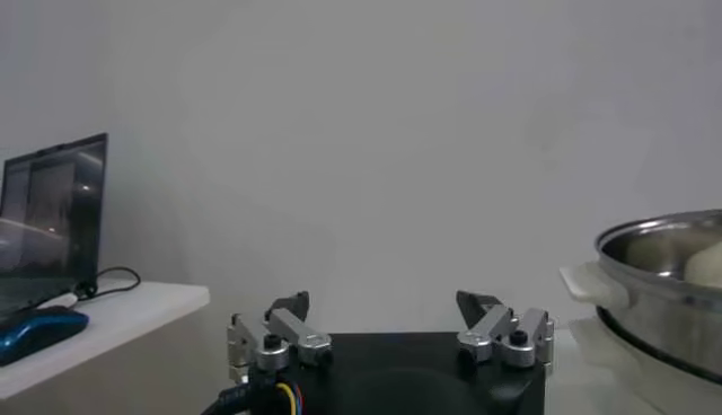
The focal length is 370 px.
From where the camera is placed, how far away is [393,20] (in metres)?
0.627

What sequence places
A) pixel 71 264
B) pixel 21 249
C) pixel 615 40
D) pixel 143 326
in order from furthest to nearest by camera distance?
pixel 21 249
pixel 71 264
pixel 615 40
pixel 143 326

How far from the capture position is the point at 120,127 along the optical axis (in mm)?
755

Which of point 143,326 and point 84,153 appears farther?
point 84,153

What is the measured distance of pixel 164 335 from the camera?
80.5cm

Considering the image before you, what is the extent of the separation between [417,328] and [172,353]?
539 mm

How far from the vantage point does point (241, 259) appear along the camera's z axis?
2.450ft

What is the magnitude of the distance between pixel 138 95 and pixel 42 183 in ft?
0.808

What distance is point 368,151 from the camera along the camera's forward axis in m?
0.671

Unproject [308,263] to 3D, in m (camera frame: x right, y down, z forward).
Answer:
(-0.102, 0.096, 0.724)

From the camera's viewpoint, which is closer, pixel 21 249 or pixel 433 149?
pixel 433 149

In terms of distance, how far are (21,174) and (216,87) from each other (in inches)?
17.58

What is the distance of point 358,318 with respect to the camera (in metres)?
0.722

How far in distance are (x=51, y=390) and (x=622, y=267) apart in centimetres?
117.3

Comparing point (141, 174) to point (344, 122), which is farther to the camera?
point (141, 174)

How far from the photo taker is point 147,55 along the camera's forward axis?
723 mm

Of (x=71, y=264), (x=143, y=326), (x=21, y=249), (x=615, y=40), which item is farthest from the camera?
(x=21, y=249)

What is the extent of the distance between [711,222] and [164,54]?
0.898 m

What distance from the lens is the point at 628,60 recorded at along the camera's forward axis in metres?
0.573

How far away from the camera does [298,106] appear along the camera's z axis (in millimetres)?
682

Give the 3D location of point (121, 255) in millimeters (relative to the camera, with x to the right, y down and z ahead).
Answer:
(-515, 90, 793)

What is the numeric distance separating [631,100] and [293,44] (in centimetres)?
56.8

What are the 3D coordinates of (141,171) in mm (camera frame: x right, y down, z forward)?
(-451, -85, 759)
